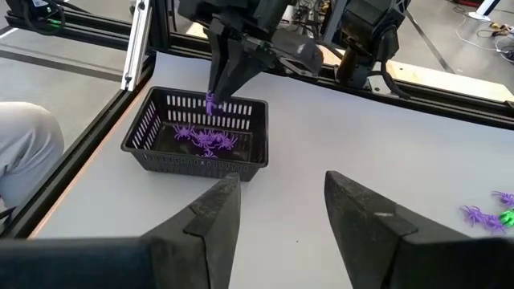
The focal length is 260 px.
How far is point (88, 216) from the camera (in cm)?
26.7
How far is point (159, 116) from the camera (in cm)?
35.0
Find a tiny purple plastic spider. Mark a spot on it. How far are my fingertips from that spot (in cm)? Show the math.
Where the fingertips would meet: at (284, 188), depth ≈ 10.9 cm
Tiny purple plastic spider: at (475, 217), depth ≈ 31.9 cm
Forward = object depth − fingertip depth = 31.9 − 10.9 = 21.0 cm
Right of the fingertips ≈ 25.6 cm
Down from the fingertips ≈ 7.1 cm
Total distance = √(forward² + right² + down²) = √(21.0² + 25.6² + 7.1²) = 33.9 cm
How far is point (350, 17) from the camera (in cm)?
40.5
